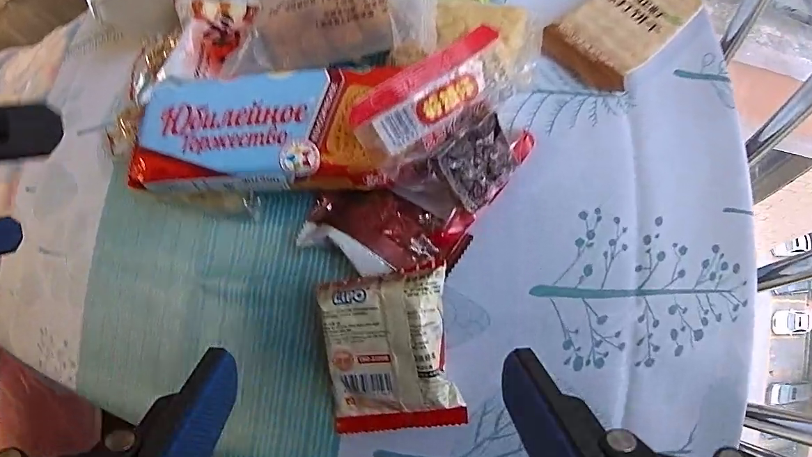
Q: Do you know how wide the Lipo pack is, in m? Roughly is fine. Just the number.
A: 0.06
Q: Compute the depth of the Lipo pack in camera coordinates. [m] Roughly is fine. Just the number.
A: 0.20
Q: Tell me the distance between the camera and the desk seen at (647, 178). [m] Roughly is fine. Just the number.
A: 0.20
